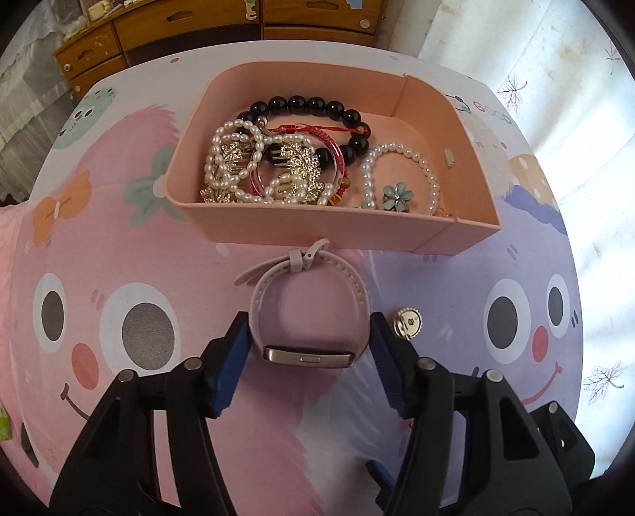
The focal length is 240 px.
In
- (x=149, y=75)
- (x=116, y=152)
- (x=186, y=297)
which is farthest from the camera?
(x=149, y=75)

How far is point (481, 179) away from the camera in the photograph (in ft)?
0.390

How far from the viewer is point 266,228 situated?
120mm

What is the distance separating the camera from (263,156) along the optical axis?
5.83 inches

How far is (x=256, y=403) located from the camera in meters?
0.112

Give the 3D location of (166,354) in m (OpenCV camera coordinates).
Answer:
(-0.085, 0.062, 0.115)

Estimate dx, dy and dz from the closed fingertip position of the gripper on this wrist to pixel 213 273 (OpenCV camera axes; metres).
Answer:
(-0.057, -0.021, 0.004)

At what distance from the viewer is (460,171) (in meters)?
0.138

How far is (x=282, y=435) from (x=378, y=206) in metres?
0.153

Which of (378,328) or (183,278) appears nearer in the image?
(378,328)

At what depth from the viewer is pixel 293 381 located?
11.9 cm

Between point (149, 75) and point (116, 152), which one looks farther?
point (149, 75)

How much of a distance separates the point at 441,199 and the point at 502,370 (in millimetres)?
144

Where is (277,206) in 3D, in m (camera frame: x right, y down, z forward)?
(-0.014, -0.017, 0.099)

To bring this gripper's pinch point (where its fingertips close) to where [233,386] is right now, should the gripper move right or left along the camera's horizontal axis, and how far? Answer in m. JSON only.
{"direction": "left", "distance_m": 0.030}

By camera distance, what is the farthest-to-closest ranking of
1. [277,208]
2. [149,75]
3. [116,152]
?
[149,75] > [116,152] > [277,208]

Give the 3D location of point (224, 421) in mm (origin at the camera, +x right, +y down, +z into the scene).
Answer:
(-49, 97, 106)

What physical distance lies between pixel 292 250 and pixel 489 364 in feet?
0.533

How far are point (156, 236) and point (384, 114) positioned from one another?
0.208 m

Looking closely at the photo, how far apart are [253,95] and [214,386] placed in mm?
195

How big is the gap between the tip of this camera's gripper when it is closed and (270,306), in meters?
0.022

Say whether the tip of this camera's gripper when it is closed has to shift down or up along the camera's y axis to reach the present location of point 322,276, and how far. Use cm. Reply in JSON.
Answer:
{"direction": "up", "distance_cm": 1.9}

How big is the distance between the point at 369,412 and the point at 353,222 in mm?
108

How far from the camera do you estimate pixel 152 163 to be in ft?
0.514

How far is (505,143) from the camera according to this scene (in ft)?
0.698

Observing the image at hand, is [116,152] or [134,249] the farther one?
[116,152]

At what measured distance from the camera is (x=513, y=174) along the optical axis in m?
0.195
